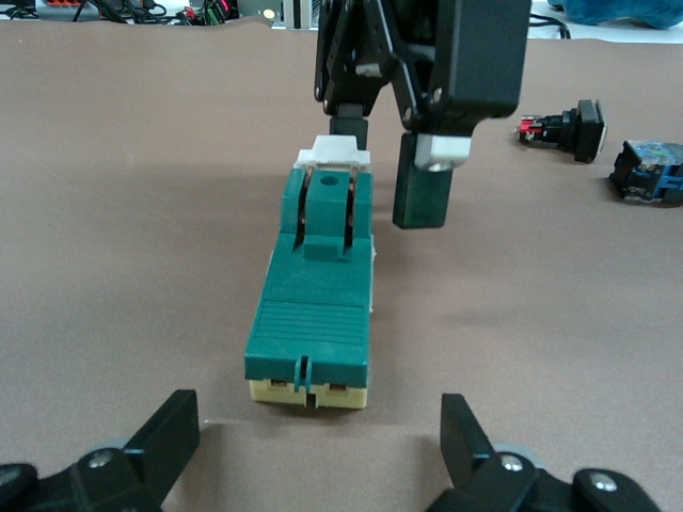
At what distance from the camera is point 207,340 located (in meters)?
0.180

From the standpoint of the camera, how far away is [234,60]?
0.501 metres

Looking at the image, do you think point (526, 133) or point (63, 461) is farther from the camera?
point (526, 133)

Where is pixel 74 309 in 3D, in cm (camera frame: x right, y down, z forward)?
(-12.6, 2.3, 19.0)

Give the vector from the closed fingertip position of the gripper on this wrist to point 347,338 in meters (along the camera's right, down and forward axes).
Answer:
(0.011, -0.035, -0.017)

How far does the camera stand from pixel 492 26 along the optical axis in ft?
0.453

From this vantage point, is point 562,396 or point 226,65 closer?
point 562,396

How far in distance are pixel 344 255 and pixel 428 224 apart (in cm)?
3.9

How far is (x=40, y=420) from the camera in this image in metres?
0.150

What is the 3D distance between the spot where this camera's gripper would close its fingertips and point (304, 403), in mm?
14

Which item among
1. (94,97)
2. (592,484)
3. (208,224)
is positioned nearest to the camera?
(592,484)

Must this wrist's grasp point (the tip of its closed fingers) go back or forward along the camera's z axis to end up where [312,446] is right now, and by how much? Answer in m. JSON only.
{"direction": "back", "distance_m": 0.018}

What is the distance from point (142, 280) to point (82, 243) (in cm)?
5.1

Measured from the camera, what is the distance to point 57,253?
8.66 inches

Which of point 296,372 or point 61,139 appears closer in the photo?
point 296,372

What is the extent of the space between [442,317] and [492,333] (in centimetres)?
2.3

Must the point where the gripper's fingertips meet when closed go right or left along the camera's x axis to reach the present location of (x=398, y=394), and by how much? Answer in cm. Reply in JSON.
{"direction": "right", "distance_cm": 3.2}

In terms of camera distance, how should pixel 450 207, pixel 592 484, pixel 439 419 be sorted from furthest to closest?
pixel 450 207 → pixel 439 419 → pixel 592 484

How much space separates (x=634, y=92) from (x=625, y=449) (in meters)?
0.468

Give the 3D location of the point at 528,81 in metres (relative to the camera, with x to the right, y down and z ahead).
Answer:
(0.215, -0.209, 0.480)

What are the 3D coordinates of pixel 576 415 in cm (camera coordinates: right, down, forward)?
(9.0, 6.0, 15.8)

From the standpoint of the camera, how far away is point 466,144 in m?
0.160

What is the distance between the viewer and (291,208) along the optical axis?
0.612 feet

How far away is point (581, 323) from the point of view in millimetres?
195

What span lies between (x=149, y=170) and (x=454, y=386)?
24.9 cm

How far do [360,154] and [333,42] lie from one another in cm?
6.2

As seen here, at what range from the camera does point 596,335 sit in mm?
190
